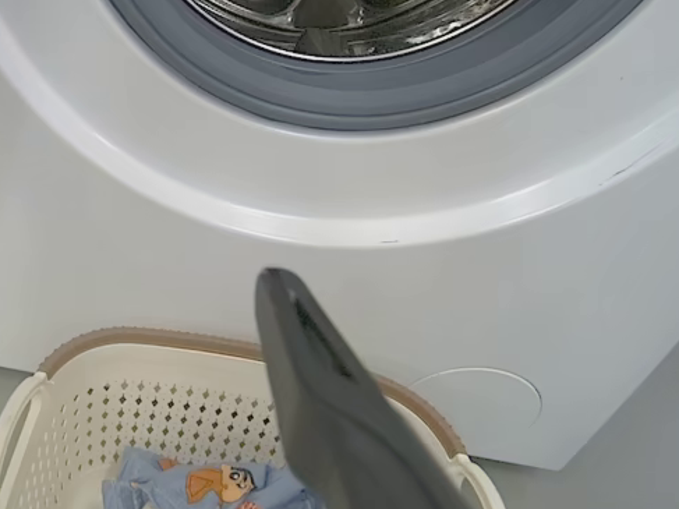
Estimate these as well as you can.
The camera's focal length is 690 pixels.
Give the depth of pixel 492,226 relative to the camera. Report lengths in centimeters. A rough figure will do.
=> 46 cm
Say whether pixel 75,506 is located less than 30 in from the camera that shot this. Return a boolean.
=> True
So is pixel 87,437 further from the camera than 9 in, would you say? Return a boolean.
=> True
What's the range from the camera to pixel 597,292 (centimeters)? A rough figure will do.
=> 50 cm
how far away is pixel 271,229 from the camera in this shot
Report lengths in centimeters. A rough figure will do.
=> 45 cm
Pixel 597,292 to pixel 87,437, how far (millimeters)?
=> 355 mm
